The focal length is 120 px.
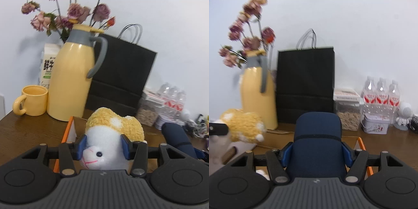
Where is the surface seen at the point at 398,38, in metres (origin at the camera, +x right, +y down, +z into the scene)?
(0.415, -0.345, 0.421)

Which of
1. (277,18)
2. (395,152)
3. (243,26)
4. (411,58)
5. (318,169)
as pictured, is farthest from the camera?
(243,26)

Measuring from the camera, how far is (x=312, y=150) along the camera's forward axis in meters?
0.106

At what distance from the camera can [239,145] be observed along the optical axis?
275 millimetres

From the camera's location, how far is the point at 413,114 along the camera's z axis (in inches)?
18.10

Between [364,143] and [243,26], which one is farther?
[243,26]

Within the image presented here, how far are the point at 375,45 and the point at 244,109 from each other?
2.097ft

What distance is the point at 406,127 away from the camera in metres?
0.457

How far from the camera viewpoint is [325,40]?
1.708ft

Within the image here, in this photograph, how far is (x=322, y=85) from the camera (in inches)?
18.30

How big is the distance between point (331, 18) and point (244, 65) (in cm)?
59.5

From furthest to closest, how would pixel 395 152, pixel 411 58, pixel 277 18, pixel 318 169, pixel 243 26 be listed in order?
pixel 243 26
pixel 277 18
pixel 411 58
pixel 395 152
pixel 318 169

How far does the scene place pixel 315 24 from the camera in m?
0.508

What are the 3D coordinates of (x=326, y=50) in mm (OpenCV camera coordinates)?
(48, -208, 423)

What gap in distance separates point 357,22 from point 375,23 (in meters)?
0.091

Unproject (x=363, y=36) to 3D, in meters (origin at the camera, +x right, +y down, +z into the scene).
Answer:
(0.231, -0.329, 0.472)

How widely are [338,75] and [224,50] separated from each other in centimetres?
62.7

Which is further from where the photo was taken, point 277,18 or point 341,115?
point 277,18

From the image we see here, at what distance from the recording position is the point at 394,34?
1.374 feet

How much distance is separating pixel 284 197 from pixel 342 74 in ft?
1.831

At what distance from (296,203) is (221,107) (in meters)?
1.117

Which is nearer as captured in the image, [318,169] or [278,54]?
[318,169]

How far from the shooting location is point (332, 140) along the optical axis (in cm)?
11.4
